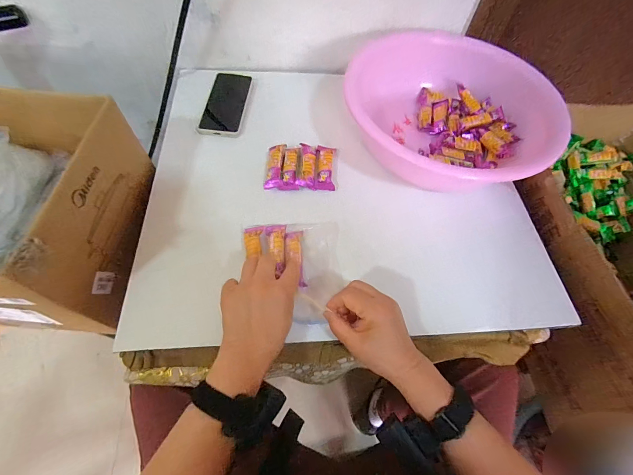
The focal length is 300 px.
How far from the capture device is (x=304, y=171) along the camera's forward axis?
0.495 metres

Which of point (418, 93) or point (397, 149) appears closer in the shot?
point (397, 149)

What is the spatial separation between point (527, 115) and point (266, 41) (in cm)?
50.0

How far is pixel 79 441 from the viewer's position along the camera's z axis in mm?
775

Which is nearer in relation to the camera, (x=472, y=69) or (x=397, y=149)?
(x=397, y=149)

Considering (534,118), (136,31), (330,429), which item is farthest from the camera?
(330,429)

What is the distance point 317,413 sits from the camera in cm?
80.8

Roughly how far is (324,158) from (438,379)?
0.358 metres

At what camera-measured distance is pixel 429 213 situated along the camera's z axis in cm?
46.0

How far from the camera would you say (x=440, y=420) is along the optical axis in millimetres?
302

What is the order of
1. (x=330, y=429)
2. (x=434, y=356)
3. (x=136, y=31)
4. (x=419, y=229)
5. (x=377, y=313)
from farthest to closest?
1. (x=330, y=429)
2. (x=136, y=31)
3. (x=419, y=229)
4. (x=434, y=356)
5. (x=377, y=313)

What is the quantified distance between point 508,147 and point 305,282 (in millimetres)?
425

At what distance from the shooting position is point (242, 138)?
0.536 meters

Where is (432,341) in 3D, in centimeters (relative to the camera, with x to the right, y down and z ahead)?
(15.7, 14.1, 41.1)

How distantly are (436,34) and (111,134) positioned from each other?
1.983 ft

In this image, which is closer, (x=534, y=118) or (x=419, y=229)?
(x=419, y=229)

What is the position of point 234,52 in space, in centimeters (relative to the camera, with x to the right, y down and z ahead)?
(-16.2, -36.2, 59.7)

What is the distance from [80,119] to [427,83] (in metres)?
0.602

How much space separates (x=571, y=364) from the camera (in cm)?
45.6

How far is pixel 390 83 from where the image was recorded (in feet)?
1.877

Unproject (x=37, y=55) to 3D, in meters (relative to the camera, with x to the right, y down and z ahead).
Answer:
(-0.523, -0.340, 0.571)

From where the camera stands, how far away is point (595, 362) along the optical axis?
0.428m

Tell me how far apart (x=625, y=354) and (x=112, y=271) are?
69.6 centimetres
